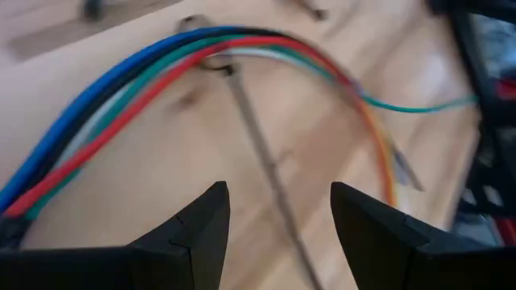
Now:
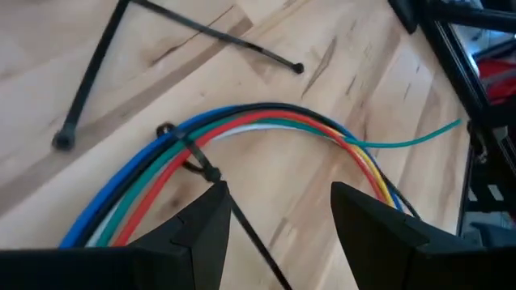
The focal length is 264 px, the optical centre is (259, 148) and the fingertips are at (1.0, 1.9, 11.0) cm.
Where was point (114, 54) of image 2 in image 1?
out of view
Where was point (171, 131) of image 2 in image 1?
[194, 31]
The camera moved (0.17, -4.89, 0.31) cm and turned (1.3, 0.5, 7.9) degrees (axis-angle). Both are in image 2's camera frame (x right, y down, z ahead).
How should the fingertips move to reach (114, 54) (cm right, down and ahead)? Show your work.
In image 1: out of view, so can't triangulate
Estimated depth ≈ 14.3 cm
Right of the camera ≈ -8.0 cm
Down from the camera ≈ -5.2 cm
Offset = (right, down, depth) - fingertips = (-8.0, -5.2, 14.3) - (1.0, 1.9, 11.0) = (-9.0, -7.1, 3.3) cm
Between the fingers? no
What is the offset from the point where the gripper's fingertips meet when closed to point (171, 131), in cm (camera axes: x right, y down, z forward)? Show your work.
In image 1: (194, 31)
Lens distortion: small
Without the rotation = (194, 31) rotated by (-1.3, -0.5, -7.9) degrees = (177, 48)
Parallax in y = 48 - 131 = -83 px
Pixels from centre = 48 - 148 = -100 px
Depth = (focal length * move down - pixels from centre * move ahead) / parallax = (264 * (-4.89) - (-100) * 0.31) / (-83) = (-1290.96 - (-31)) / (-83) = -1259.96 / (-83) = 15.2 cm
Right of the camera = (x - centre x) * depth / focal length = (171 - 259) * 15.2 / 264 = -5.1 cm
Down from the camera = (y - centre y) * depth / focal length = (131 - 148) * 15.2 / 264 = -1.0 cm
Offset = (right, down, depth) - fingertips = (-5.1, -1.0, 15.2) - (1.0, 1.9, 11.0) = (-6.1, -2.9, 4.2) cm
Between the fingers? no
